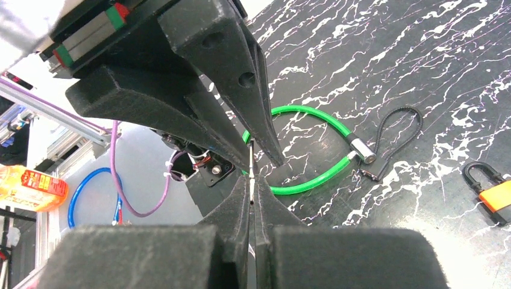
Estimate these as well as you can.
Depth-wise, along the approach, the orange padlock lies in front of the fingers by 74 millimetres.
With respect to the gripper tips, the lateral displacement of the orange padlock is 307 millimetres right.
